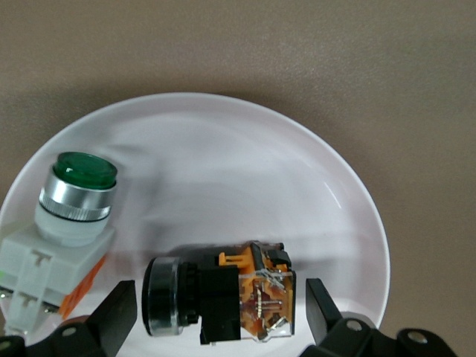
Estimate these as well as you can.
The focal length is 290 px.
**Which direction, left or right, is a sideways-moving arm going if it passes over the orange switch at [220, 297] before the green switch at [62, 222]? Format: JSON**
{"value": "left"}

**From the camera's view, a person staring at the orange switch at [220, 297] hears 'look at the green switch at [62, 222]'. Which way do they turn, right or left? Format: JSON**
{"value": "left"}

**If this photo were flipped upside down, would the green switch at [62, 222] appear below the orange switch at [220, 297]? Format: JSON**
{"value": "yes"}

